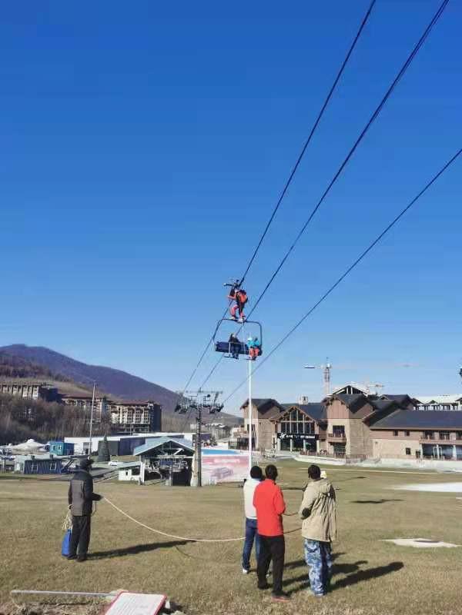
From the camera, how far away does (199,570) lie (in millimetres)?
10391

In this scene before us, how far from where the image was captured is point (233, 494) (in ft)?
108

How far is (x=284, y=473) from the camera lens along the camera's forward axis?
65.7 metres

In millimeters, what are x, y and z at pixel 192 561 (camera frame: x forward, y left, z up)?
(11125, 884, -5905)

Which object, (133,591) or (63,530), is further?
(63,530)

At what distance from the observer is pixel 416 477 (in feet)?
196

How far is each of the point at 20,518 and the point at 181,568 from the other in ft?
27.8

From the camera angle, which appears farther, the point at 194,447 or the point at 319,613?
the point at 194,447

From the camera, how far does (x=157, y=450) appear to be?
66.7 meters

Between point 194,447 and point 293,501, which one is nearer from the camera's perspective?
point 293,501

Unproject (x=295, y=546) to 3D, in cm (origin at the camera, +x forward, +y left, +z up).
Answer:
(1299, -174, -648)

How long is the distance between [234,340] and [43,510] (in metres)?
15.8

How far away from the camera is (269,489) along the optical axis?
9438 millimetres

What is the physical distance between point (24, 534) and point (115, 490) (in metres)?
21.2

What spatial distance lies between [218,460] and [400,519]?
122 ft

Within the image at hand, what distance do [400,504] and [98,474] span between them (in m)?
59.3

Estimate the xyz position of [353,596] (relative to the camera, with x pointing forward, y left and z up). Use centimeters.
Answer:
(886, -227, -536)

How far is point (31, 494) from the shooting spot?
1069 inches

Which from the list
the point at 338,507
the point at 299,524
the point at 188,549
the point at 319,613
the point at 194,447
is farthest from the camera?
the point at 194,447

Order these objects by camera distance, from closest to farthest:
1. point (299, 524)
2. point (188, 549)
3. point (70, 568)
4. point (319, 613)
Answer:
point (319, 613), point (70, 568), point (188, 549), point (299, 524)

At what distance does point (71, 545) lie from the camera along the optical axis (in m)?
11.0

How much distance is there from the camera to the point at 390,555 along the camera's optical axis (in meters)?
12.1

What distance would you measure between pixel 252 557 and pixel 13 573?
5310 millimetres
